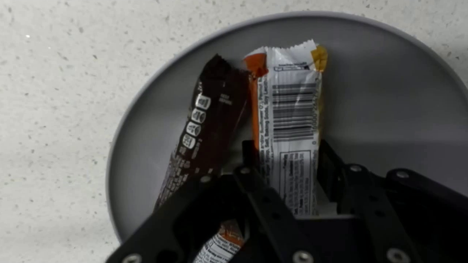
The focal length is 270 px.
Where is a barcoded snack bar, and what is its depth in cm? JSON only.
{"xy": [286, 69], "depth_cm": 14.0}
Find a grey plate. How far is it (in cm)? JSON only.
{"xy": [395, 91], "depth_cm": 17.2}
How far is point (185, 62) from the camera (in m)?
0.16
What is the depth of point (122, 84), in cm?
17.6
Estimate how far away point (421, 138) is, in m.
0.18
